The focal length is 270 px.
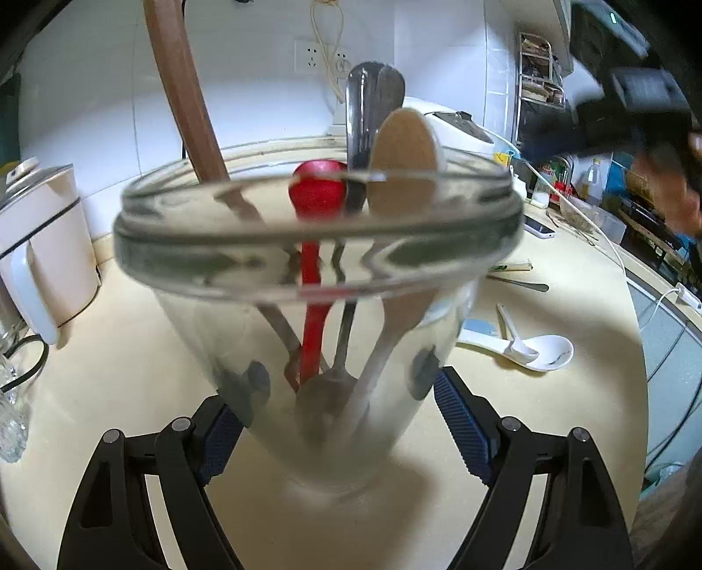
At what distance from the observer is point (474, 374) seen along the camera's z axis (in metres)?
0.19

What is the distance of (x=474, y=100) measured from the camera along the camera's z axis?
19.42 inches

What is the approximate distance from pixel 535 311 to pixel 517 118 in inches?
27.51

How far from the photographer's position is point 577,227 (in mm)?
467

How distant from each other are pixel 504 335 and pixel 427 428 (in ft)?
0.41

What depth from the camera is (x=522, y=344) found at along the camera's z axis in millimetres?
196

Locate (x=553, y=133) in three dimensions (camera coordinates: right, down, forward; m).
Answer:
(0.138, -0.110, 0.118)

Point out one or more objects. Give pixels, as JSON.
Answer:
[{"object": "glass jar", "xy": [316, 272]}, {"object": "beige spoon", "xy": [402, 175]}]

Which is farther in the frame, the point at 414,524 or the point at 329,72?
the point at 329,72

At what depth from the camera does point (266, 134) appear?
47.5 cm

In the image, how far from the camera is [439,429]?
15.5 cm

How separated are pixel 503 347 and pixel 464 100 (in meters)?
0.65

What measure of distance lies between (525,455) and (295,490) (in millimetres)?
124

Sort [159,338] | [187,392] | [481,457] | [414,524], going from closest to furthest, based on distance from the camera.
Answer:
[481,457]
[414,524]
[187,392]
[159,338]

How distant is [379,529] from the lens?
0.11 metres

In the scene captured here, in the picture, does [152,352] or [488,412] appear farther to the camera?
[152,352]

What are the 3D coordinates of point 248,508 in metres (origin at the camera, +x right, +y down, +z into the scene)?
(-0.055, 0.118, 0.111)

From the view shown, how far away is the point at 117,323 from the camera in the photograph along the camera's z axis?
22.7cm
